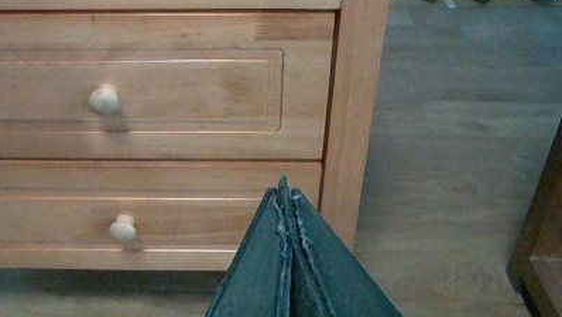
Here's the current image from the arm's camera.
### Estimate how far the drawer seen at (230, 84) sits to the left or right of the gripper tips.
Left 4 millimetres.

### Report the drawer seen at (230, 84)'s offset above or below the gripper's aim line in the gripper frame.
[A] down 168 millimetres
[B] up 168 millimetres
[A] down 168 millimetres

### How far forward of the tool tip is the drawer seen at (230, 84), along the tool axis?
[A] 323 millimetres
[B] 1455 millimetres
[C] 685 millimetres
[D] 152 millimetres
[A] 323 millimetres

